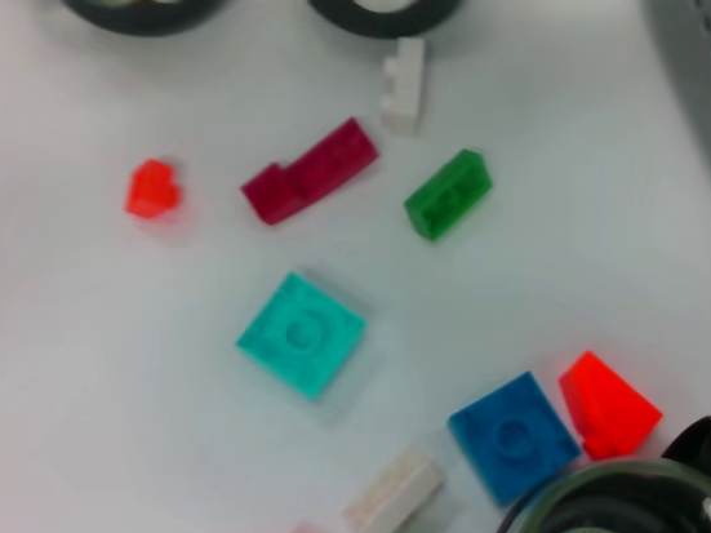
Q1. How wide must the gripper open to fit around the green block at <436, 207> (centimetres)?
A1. 1.8 cm

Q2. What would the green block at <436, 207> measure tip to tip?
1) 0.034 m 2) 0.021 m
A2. 1) 0.034 m

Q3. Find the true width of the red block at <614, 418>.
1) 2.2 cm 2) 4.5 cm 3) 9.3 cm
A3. 1) 2.2 cm

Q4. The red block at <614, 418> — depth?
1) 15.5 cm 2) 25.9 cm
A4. 2) 25.9 cm

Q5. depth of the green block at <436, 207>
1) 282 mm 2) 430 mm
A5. 1) 282 mm

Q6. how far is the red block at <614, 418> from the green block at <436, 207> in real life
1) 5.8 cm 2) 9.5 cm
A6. 2) 9.5 cm

